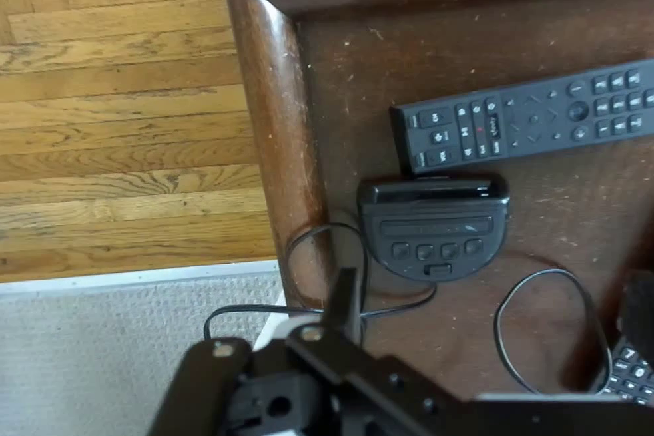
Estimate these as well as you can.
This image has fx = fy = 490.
Q: What's the minimum gripper opening that fits around the black clock seen at column 435, row 235?
A: Approximately 9.0 cm.
Q: Which is more close to camera, the dark wooden side table seen at column 566, row 208 or the long dark remote seen at column 546, row 111?
A: The long dark remote.
